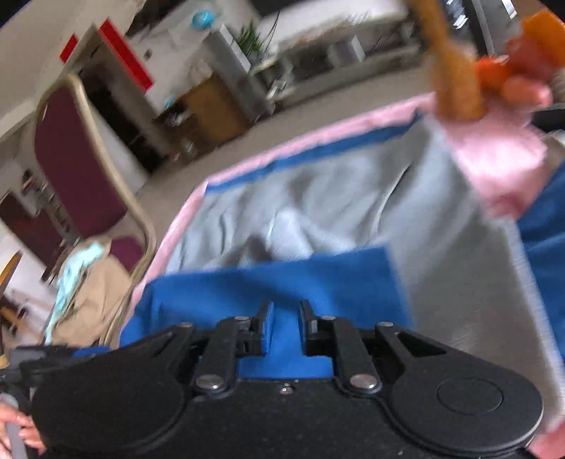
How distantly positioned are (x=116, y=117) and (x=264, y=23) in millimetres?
2357

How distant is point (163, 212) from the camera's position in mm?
1873

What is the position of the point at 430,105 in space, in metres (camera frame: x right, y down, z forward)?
(0.255, -0.246, 0.369)

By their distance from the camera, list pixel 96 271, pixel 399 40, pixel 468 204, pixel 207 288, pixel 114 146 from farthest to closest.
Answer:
1. pixel 114 146
2. pixel 399 40
3. pixel 96 271
4. pixel 207 288
5. pixel 468 204

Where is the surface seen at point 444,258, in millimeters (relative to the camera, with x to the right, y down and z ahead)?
(127, 12, 185)

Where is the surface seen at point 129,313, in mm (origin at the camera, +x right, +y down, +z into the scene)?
(-276, 121, 388)

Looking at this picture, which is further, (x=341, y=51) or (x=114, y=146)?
(x=114, y=146)

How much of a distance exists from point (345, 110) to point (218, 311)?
1630mm

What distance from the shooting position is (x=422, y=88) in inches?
50.63

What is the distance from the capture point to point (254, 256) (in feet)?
0.831

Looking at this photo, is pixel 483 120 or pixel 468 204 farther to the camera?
pixel 483 120

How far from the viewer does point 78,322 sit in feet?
1.121

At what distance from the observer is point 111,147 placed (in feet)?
9.181

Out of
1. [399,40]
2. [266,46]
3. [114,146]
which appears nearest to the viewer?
[399,40]

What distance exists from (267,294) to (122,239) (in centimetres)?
50.0

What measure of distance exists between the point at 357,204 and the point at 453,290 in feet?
0.497

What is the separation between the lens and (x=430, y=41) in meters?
0.229

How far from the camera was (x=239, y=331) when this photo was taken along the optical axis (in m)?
0.091

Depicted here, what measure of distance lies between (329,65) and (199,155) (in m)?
1.465

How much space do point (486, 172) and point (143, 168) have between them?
12.670 ft

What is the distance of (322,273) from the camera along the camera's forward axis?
0.675ft

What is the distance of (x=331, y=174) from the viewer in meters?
0.336

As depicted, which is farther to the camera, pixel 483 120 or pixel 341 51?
pixel 341 51
